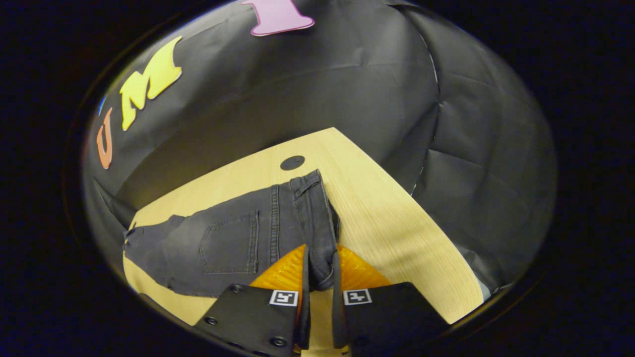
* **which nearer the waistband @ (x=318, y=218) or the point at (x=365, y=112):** The waistband @ (x=318, y=218)
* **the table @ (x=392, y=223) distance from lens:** 15 cm
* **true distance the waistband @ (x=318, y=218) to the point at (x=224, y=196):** 23 cm
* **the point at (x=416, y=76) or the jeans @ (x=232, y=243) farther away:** The point at (x=416, y=76)
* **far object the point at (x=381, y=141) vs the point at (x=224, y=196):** The point at (x=381, y=141)
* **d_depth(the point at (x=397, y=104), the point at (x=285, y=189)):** 14 cm
